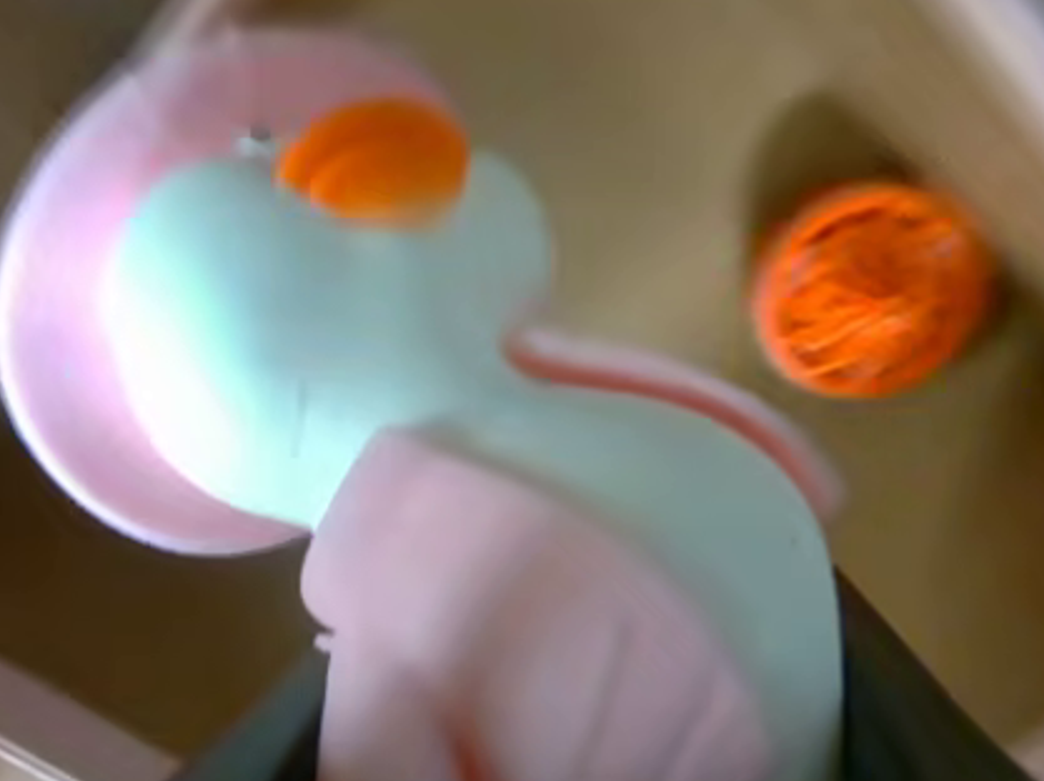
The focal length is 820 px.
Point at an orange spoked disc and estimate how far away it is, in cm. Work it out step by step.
Pixel: (870, 299)
Opposite edges: (776, 367), (962, 218)
Size in pixels = sqrt((962 - 776)^2 + (367 - 218)^2) = 238 px
Actual size: about 5.3 cm
Depth = focal length * actual size / size in pixels = 820 * 5.3 / 238 = 18.3 cm
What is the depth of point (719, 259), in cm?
20.7
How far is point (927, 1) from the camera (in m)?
0.184
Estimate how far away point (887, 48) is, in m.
0.188
